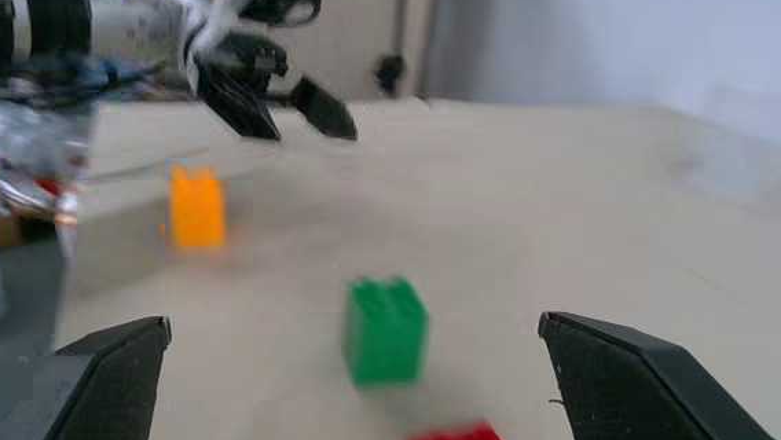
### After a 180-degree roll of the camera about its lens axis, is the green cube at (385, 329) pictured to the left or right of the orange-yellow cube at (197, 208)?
left

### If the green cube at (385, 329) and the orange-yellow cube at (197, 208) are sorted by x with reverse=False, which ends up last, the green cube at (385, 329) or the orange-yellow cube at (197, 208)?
the green cube

